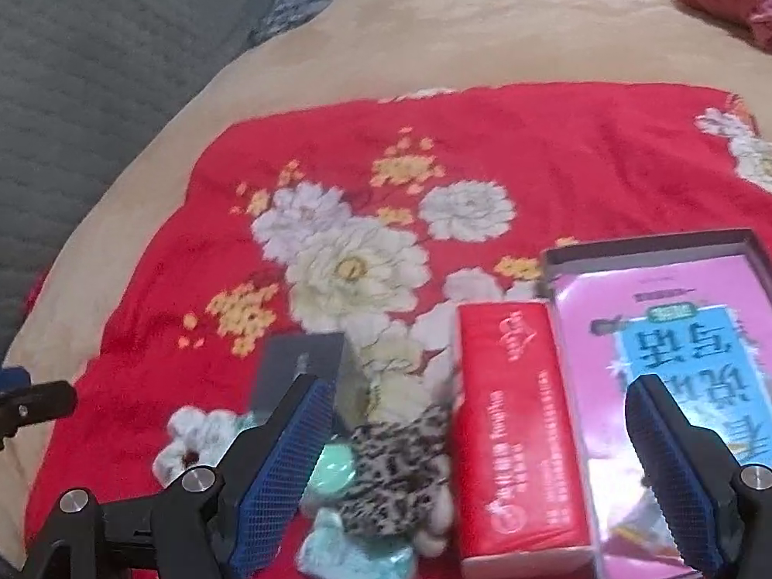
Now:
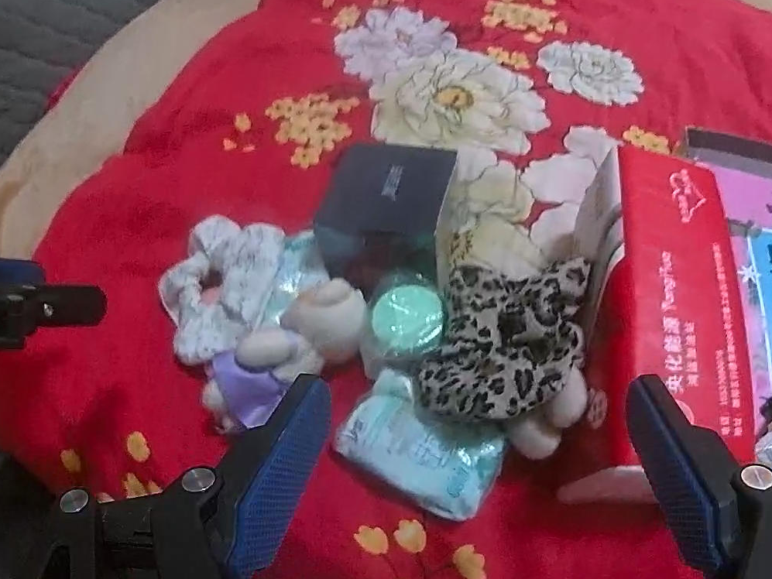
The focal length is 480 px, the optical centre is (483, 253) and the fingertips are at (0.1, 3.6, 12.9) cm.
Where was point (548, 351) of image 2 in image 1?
[421, 481]
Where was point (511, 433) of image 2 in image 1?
[414, 541]
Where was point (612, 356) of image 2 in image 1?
[466, 478]
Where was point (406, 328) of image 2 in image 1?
[328, 478]
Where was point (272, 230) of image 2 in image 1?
[226, 415]
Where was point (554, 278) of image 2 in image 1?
[417, 427]
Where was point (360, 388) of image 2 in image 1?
[305, 525]
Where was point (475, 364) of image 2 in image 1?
[375, 497]
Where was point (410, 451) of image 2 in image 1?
[346, 563]
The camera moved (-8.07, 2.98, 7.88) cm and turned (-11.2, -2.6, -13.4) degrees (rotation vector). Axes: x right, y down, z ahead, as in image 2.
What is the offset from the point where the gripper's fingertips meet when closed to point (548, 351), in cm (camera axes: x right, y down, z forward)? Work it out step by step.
Same point in image 1: (421, 481)
Lens distortion: too large to triangulate
Depth by eye ≈ 21.3 cm
Right of the camera = (x - centre x) · depth / focal length = (548 - 483) · 21.3 / 480 = 2.9 cm
Down from the camera = (y - centre y) · depth / focal length = (351 - 253) · 21.3 / 480 = 4.3 cm
Offset = (right, down, depth) - fingertips = (2.9, 4.3, 21.3) - (0.1, 3.6, 12.9) = (2.8, 0.7, 8.4) cm
Would closing now pinch that exact spot? no
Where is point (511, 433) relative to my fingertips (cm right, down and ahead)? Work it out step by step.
Same point in image 1: (414, 541)
Lens distortion: too large to triangulate
Depth by eye ≈ 21.6 cm
Right of the camera ≈ 1.3 cm
Down from the camera ≈ 8.5 cm
Offset = (right, down, depth) - fingertips = (1.3, 8.5, 21.6) - (0.1, 3.6, 12.9) = (1.2, 4.9, 8.7) cm
Would closing now pinch that exact spot? no
